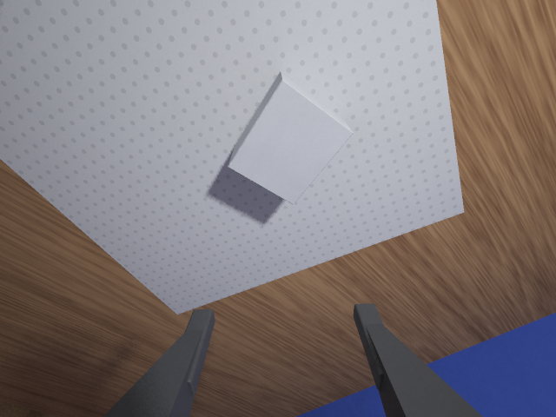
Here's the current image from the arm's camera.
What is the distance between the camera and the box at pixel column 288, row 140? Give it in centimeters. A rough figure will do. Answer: 22 cm
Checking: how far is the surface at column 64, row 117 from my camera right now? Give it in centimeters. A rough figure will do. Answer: 26 cm
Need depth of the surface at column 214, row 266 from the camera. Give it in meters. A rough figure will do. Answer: 0.38 m
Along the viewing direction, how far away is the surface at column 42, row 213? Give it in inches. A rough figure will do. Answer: 13 in
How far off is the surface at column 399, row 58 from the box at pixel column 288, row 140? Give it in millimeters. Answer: 128 mm
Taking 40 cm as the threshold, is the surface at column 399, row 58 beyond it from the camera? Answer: no
